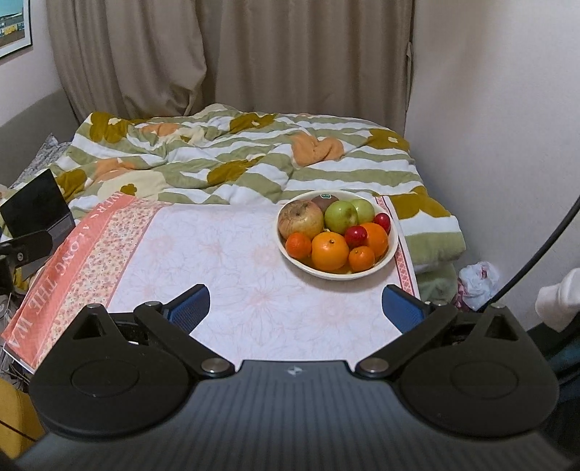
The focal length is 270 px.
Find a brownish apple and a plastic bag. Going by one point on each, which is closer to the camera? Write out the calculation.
Brownish apple: at (301, 219), depth ≈ 39.6 cm
Plastic bag: at (477, 279), depth ≈ 68.2 cm
Comparison: 39.6 < 68.2
Answer: brownish apple
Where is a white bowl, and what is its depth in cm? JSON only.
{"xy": [393, 250], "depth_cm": 38.8}
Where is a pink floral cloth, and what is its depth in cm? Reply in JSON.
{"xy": [232, 261], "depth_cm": 41.7}
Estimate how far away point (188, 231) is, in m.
0.464
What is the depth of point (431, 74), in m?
0.973
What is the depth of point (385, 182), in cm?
88.9
